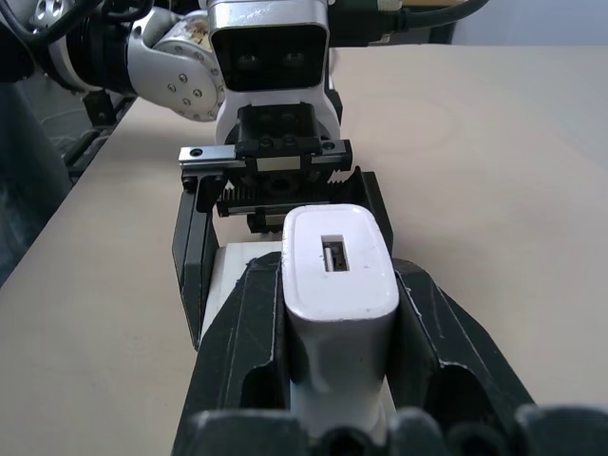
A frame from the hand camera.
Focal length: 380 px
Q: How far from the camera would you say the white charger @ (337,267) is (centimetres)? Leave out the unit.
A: 7.9
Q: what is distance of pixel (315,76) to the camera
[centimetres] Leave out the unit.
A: 15.6
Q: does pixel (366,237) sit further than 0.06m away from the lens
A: yes
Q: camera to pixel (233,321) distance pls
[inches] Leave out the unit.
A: 2.6
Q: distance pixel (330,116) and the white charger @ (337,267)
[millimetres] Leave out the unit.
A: 114
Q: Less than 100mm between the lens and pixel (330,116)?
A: no
